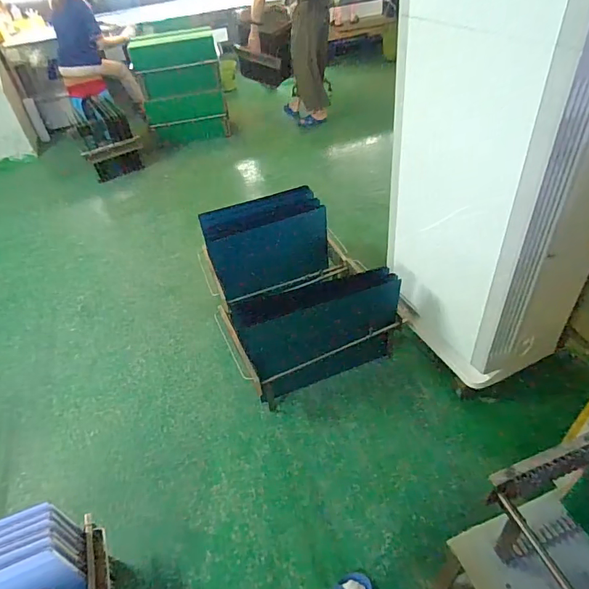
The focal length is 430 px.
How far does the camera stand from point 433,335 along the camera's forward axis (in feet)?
5.89

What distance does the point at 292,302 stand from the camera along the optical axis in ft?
6.46

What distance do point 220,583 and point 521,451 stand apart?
3.680 feet

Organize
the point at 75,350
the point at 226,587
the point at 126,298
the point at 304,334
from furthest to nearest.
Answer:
the point at 126,298
the point at 75,350
the point at 304,334
the point at 226,587

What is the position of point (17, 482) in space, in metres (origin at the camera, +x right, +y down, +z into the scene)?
(-1.040, 0.707, 1.616)

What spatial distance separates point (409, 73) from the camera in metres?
1.35

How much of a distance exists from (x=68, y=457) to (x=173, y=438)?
0.41 metres

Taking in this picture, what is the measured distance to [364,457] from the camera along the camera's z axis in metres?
1.54

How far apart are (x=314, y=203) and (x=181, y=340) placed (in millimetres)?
914

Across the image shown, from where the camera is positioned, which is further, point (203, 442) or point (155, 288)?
point (155, 288)

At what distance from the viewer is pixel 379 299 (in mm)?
1751

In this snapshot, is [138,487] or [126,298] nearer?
[138,487]

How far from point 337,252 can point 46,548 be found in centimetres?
157.7

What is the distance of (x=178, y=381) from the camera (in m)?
1.88

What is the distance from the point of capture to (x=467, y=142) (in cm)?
125.9

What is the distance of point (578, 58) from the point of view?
0.87 meters

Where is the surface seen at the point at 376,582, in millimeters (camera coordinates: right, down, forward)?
(234, 819, 1223)

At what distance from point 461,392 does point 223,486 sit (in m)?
0.97

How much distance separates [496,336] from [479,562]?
2.787 ft

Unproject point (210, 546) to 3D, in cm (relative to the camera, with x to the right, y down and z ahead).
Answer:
(-26.6, 79.6, 136.1)

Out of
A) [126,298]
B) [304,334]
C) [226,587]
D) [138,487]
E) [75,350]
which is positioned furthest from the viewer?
[126,298]

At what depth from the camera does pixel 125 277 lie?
8.387ft

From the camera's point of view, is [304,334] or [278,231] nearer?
[304,334]
